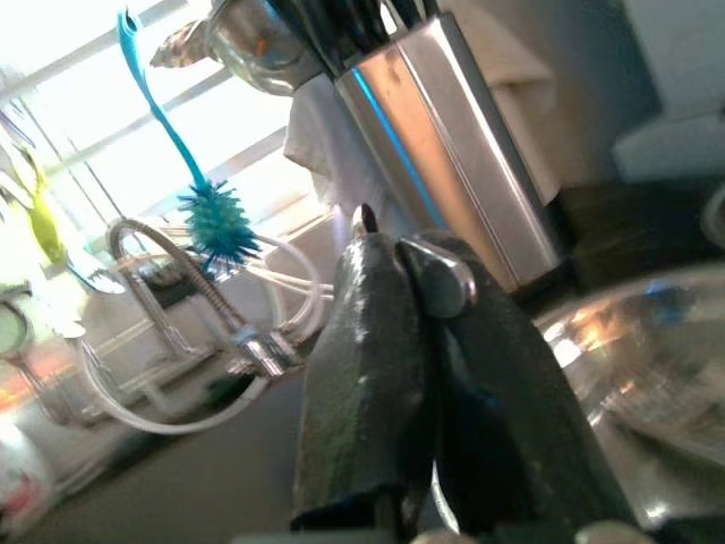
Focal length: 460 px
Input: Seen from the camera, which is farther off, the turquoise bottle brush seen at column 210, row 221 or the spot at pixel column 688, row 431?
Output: the turquoise bottle brush seen at column 210, row 221
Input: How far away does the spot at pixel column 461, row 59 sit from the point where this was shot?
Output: about 0.342 metres
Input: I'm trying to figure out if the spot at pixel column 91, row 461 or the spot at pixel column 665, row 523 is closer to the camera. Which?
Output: the spot at pixel column 665, row 523
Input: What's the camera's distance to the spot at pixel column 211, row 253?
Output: about 0.404 metres
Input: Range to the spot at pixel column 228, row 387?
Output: about 0.571 metres
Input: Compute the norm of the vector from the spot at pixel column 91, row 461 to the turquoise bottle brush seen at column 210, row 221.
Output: about 0.413 metres
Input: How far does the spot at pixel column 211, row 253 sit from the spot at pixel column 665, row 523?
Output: about 0.383 metres
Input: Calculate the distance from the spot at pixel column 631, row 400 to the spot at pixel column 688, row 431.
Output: about 0.021 metres
